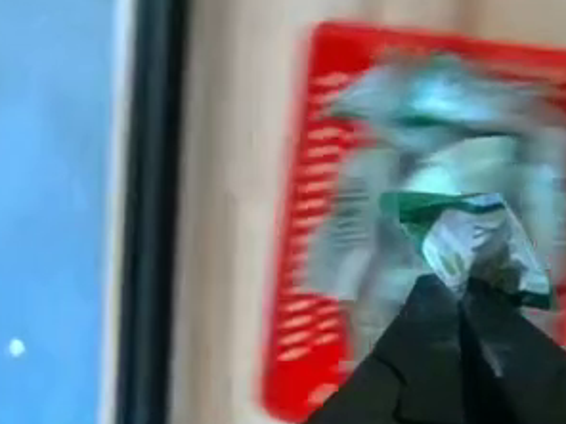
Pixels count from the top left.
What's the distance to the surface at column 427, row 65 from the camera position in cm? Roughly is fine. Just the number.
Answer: 21
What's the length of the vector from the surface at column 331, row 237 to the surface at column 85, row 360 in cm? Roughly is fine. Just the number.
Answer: 22
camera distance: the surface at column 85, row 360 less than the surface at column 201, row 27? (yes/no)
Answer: no
